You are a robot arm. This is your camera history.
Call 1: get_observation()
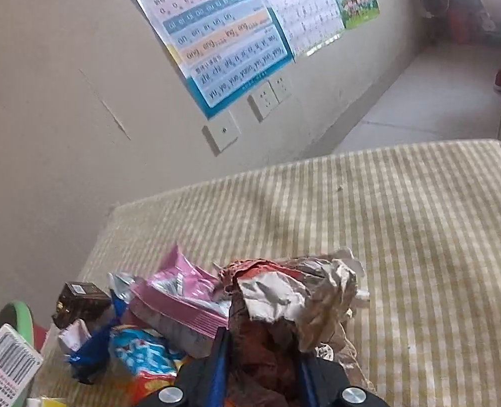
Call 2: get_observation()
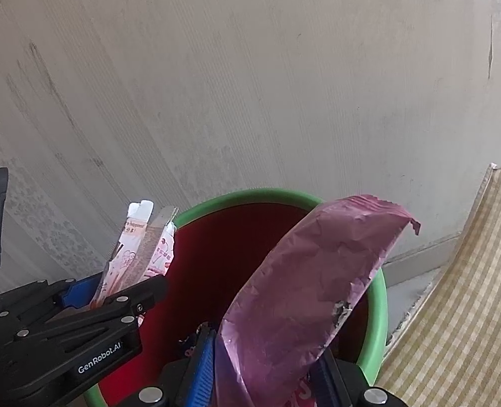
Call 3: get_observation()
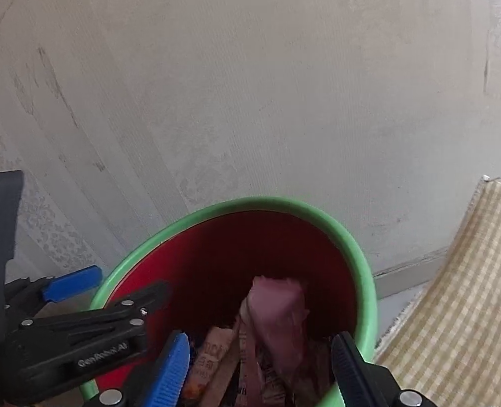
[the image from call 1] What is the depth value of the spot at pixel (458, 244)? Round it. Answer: 19 cm
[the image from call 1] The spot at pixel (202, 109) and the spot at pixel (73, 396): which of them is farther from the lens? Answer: The spot at pixel (202, 109)
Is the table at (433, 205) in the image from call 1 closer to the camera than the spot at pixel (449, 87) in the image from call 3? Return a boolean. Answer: True
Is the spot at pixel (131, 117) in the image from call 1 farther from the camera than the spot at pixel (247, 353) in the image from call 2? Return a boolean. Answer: True
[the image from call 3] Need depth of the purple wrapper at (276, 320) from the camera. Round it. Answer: 26 cm
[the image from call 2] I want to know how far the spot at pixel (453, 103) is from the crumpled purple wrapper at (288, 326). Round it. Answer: 47 cm
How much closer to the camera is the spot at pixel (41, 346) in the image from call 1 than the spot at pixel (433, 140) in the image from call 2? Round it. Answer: 11 cm
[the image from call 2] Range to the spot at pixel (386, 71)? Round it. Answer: 35 cm
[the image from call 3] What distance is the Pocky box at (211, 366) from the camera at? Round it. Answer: 29 cm
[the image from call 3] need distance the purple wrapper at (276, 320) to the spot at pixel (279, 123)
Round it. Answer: 24 cm
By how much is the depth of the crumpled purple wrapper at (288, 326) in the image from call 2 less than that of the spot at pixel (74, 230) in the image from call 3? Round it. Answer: 33 cm
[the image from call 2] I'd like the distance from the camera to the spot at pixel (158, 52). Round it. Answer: 30 cm
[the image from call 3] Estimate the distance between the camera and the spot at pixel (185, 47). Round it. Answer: 31 cm
